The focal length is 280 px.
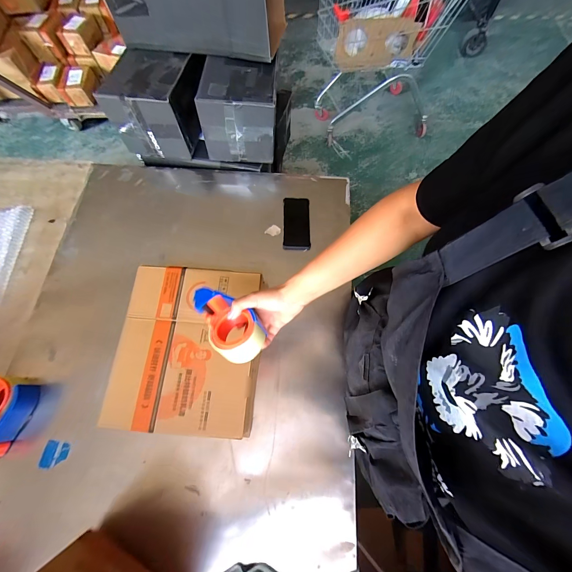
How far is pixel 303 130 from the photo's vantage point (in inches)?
88.55

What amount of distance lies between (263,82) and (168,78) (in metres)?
0.268

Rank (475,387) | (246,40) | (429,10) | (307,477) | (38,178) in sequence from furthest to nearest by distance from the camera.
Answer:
(429,10)
(38,178)
(246,40)
(307,477)
(475,387)

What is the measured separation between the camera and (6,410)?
24.07 inches

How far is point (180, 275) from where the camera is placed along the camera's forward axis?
685 mm

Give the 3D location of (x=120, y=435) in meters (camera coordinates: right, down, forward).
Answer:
(-0.356, 0.324, 0.623)

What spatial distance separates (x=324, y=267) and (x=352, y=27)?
1.900 metres

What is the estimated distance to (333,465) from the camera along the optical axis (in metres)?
0.602

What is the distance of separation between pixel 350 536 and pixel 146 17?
1.314 m

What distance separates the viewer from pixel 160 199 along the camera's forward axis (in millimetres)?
809

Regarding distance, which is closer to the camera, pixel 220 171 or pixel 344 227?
pixel 344 227

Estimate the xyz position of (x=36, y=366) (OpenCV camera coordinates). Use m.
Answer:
(-0.601, 0.195, 0.696)

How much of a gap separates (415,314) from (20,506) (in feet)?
2.786

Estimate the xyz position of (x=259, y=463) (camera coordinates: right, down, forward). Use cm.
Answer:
(-5.5, 36.8, 59.4)

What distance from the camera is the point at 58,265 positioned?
31.73 inches

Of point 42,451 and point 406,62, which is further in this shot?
point 406,62

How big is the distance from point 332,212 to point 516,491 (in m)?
0.711

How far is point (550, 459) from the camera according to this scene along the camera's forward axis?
6.31 inches

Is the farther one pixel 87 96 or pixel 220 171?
pixel 87 96

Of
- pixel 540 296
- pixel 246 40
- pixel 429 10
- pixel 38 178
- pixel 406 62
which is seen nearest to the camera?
pixel 540 296

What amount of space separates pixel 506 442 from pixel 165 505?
65.0 cm

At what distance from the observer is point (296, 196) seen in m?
0.838

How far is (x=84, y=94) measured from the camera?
2.096 m
